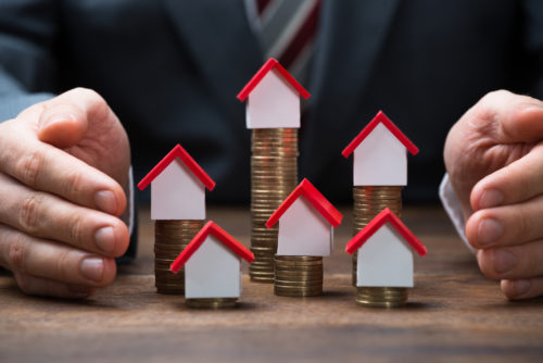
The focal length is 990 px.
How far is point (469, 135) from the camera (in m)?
0.487
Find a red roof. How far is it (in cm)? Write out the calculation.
Location: (201, 240)
Opposite edges: (172, 263), (242, 245)
Span in pixels = √((242 - 172)² + (263 - 245)²) = 72 px
Actual span ≈ 3.1 cm
Depth = focal length × actual span / span in pixels = 990 × 3.1 / 72 = 42.6 cm
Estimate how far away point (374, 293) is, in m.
0.420
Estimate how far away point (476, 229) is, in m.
0.425
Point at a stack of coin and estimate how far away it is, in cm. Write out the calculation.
Location: (269, 192)
Opposite edges: (259, 280), (277, 128)
Span in pixels = √((277 - 259)² + (280 - 128)²) = 153 px
Actual span ≈ 7.3 cm
Depth = focal length × actual span / span in pixels = 990 × 7.3 / 153 = 47.2 cm
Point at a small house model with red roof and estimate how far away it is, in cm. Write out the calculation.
Location: (212, 264)
Opposite edges: (200, 298), (224, 230)
Span in pixels = √((224 - 200)² + (298 - 230)²) = 72 px
Actual span ≈ 3.0 cm
Depth = focal length × actual span / span in pixels = 990 × 3.0 / 72 = 41.2 cm
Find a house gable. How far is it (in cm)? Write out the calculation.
Location: (312, 200)
Opposite edges: (279, 205), (342, 215)
Span in pixels = √((342 - 279)² + (215 - 205)²) = 64 px
Actual span ≈ 2.8 cm
Depth = focal length × actual span / span in pixels = 990 × 2.8 / 64 = 43.3 cm
